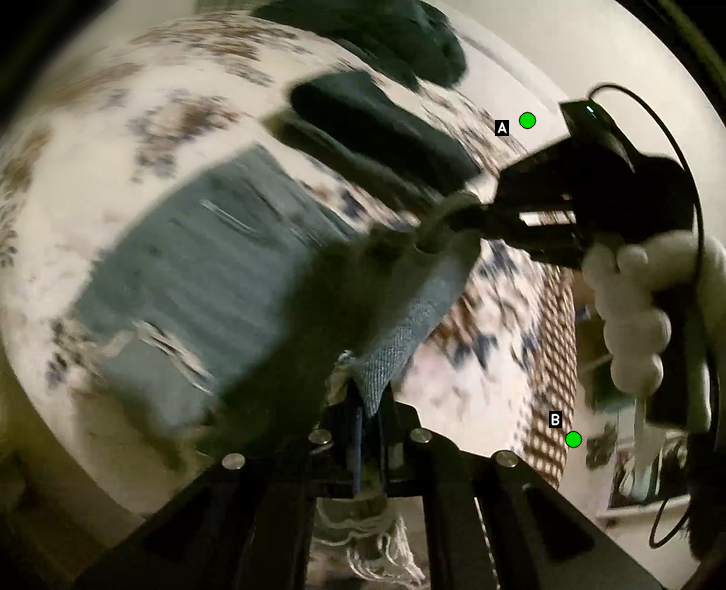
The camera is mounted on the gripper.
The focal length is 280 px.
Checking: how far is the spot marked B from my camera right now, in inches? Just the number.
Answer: 43.3
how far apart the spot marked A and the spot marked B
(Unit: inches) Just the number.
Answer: 76.8
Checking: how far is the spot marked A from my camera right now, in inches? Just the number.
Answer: 48.2
